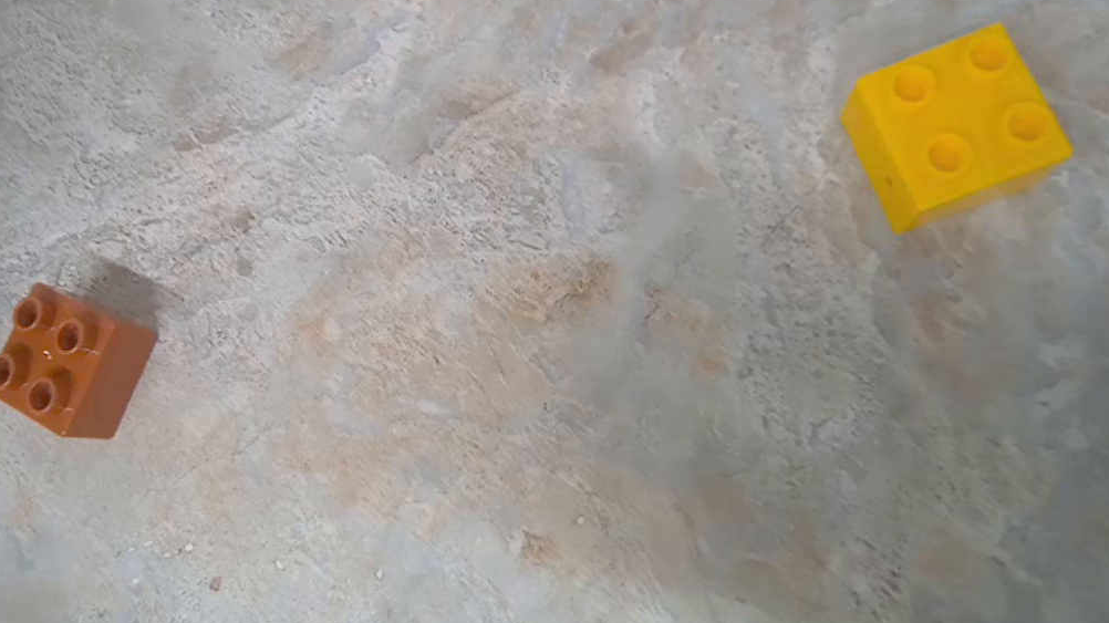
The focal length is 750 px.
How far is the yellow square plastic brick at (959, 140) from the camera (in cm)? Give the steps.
Physical span ≈ 3.3 cm
Edges: (924, 52), (984, 201)
Span in pixels = √((984 - 924)² + (201 - 52)²) = 161 px
Depth = focal length · physical span / span in pixels = 750 · 3.3 / 161 = 15.4 cm
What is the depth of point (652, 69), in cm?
20.4
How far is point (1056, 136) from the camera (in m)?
0.156
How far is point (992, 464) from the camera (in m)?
0.162
